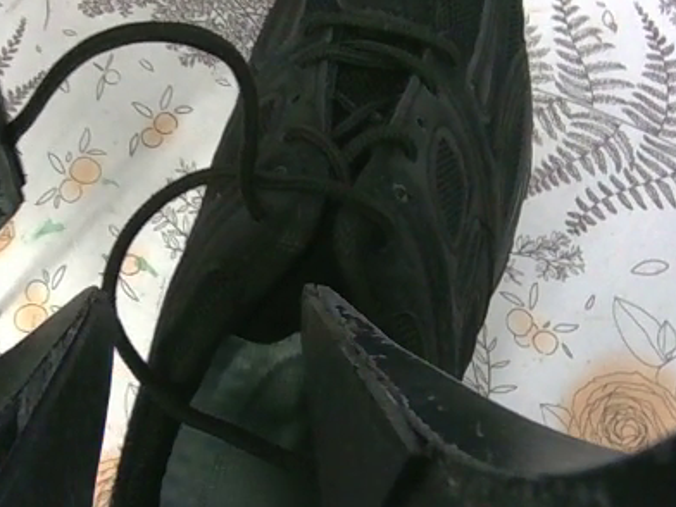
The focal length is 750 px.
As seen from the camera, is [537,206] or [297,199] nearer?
[297,199]

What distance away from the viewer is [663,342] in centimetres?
27.5

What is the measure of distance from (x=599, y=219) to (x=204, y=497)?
183mm

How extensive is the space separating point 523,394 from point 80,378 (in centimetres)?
19.0

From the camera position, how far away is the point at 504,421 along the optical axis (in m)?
0.086

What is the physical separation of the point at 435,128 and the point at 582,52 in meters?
0.133

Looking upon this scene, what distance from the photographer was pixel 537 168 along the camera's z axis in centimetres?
28.9

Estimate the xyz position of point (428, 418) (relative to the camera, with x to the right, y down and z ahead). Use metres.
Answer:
(0.010, 0.018, 0.087)

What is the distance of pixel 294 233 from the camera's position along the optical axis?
164 mm

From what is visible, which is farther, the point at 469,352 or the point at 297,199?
the point at 469,352

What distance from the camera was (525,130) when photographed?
0.255 meters

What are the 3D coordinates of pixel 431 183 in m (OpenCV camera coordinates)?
(0.022, -0.017, 0.190)

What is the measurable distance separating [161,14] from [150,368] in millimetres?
183

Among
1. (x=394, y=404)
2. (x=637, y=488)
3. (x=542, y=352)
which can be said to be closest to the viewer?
(x=637, y=488)

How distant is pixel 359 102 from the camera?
19.5cm

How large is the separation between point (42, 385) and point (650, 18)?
289mm

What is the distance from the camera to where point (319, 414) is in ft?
0.433

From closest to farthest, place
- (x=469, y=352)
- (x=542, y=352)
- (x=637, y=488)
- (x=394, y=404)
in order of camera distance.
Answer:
(x=637, y=488)
(x=394, y=404)
(x=469, y=352)
(x=542, y=352)

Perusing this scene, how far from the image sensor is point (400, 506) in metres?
0.078

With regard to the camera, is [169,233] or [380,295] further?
[169,233]

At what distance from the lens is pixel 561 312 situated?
0.904ft

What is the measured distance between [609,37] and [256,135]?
0.182m

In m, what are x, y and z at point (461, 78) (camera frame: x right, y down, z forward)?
(0.033, -0.048, 0.212)
